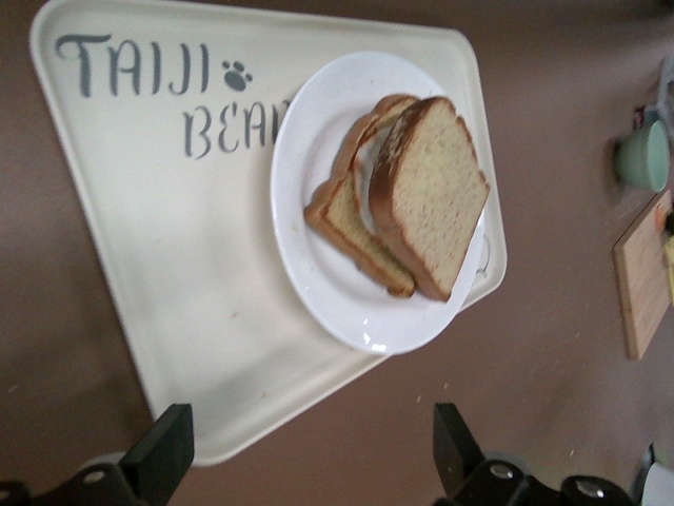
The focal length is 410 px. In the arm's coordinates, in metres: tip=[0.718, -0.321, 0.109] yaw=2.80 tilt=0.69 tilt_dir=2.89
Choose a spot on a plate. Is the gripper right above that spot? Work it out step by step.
Plate: at (354, 308)
Spot straight below the gripper: (209, 356)
Gap right in the image ≈ 0.106 m
Gap up in the image ≈ 0.019 m
Image right, in the arm's axes = (cos(yaw), sin(yaw)) = (cos(2.80), sin(2.80)) = (-0.942, 0.335)
Image up, in the arm's axes = (-sin(yaw), cos(yaw)) = (-0.335, -0.942)
Move = gap right · image right + gap up · image up = 0.106 · (-0.942, 0.335) + 0.019 · (-0.335, -0.942) = (-0.106, 0.018) m
Target = tip + move = (0.718, -0.321) + (-0.106, 0.018) = (0.612, -0.303) m
Distance to move = √((-0.106)² + 0.018²) = 0.108 m
Lined up (within 0.02 m)? 0.108 ≥ 0.02, so no
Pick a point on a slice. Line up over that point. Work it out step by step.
Slice: at (429, 187)
Spot straight below the gripper: (209, 356)
Gap right in the image ≈ 0.128 m
Gap up in the image ≈ 0.105 m
Image right, in the arm's axes = (cos(yaw), sin(yaw)) = (cos(2.80), sin(2.80)) = (-0.942, 0.335)
Image up, in the arm's axes = (-sin(yaw), cos(yaw)) = (-0.335, -0.942)
Move = gap right · image right + gap up · image up = 0.128 · (-0.942, 0.335) + 0.105 · (-0.335, -0.942) = (-0.156, -0.056) m
Target = tip + move = (0.718, -0.321) + (-0.156, -0.056) = (0.562, -0.377) m
Distance to move = √((-0.156)² + (-0.056)²) = 0.166 m
Lined up to begin with (within 0.02 m)? 0.166 ≥ 0.02, so no
